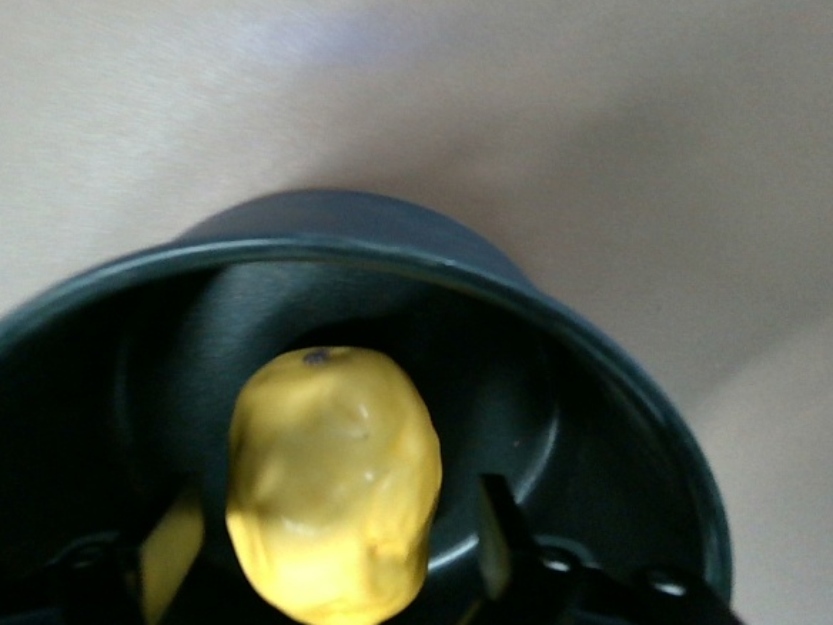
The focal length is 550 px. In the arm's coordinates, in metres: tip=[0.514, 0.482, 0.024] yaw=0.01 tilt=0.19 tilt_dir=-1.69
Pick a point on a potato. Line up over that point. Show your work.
Potato: pixel (334, 504)
Spot straight below the gripper: (343, 492)
Gap right in the picture ≈ -0.001 m
Gap up in the picture ≈ 0.013 m, ignoring height (the point only appears below the landing spot because of the viewpoint)
Picture right, in the arm's axes = (cos(yaw), sin(yaw)) = (cos(0.01), sin(0.01)) = (1.000, 0.010)
Picture up, in the arm's axes = (-sin(yaw), cos(yaw)) = (-0.010, 1.000)
Move = gap right × picture right + gap up × picture up = -0.001 × (1.000, 0.010) + 0.013 × (-0.010, 1.000) = (-0.001, 0.013) m
New position = tip + move = (0.514, 0.482) + (-0.001, 0.013) = (0.513, 0.495) m
Distance to move = √((-0.001)² + 0.013²) = 0.013 m
Lined up to begin with (within 0.02 m)? 0.013 < 0.02, so yes
